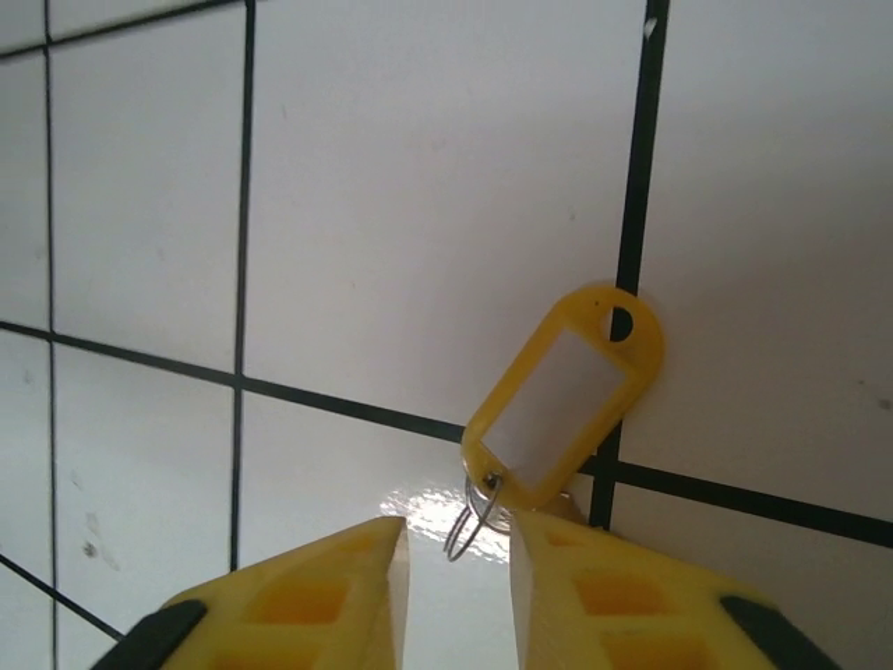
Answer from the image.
Query: In the real world, how wide is the glossy yellow key tag seen at column 572, row 383?
Result: roughly 0.9 inches
Query: How far off is the glossy yellow key tag seen at column 572, row 383 from whoever took this picture?
Result: roughly 4.1 inches
